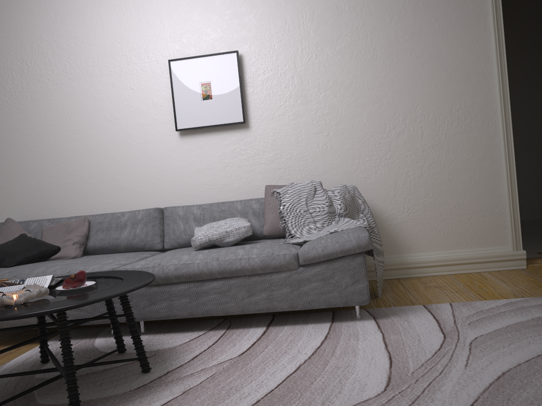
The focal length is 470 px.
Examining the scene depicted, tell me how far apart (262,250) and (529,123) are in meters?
5.54

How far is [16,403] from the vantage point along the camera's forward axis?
1.96 m

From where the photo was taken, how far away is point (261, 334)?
2559mm

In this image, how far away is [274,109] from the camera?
3.75m

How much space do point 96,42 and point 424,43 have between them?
2.67 metres

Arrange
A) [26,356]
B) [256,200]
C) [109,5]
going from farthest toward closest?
[109,5], [256,200], [26,356]

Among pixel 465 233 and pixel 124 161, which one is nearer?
pixel 465 233

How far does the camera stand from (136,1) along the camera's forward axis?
3.85 metres

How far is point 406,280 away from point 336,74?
1.69 metres

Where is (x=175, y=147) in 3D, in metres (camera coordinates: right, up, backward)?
(-0.94, 0.46, -3.86)

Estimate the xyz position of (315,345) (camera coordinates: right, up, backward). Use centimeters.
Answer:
(13, -70, -230)

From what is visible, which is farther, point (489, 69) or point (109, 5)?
point (109, 5)

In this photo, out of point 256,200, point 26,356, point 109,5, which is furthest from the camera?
point 109,5

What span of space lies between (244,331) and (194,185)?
5.20ft

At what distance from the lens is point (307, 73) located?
146 inches

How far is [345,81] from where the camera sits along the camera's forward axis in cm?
368

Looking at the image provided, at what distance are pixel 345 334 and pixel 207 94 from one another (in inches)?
88.7

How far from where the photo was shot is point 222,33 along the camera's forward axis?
149 inches

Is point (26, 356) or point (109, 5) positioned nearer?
point (26, 356)

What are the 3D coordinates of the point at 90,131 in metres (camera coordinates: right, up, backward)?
(-1.68, 0.60, -3.94)

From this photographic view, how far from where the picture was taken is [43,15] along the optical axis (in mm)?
3946

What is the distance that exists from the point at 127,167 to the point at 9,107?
117 centimetres

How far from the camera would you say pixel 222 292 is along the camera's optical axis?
2677 mm
